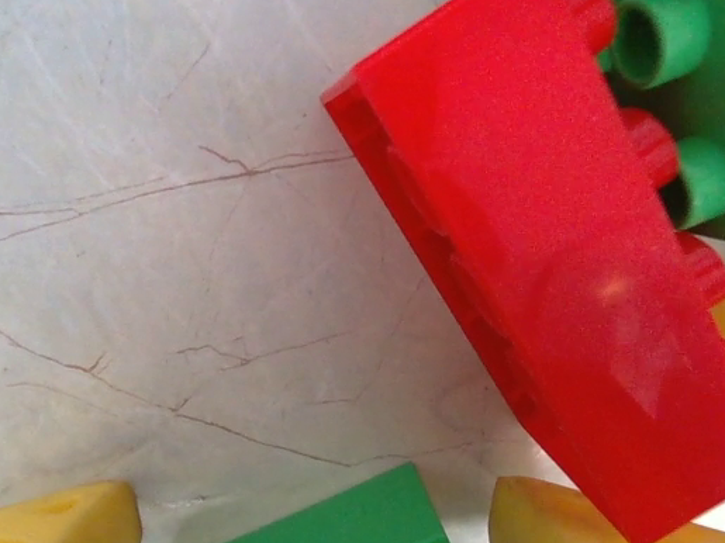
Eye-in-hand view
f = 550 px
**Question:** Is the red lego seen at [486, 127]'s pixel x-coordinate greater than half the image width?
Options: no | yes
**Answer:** yes

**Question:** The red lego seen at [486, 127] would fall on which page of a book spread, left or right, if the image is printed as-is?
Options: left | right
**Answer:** right

